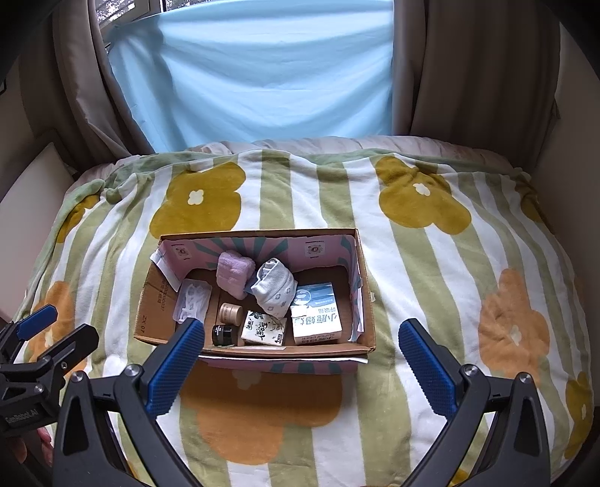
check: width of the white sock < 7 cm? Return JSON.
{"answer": true}

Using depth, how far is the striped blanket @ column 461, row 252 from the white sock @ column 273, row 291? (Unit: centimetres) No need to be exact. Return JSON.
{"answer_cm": 38}

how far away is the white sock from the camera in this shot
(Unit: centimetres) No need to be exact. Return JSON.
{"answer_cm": 31}

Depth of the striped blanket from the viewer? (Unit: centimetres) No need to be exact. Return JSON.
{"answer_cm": 39}

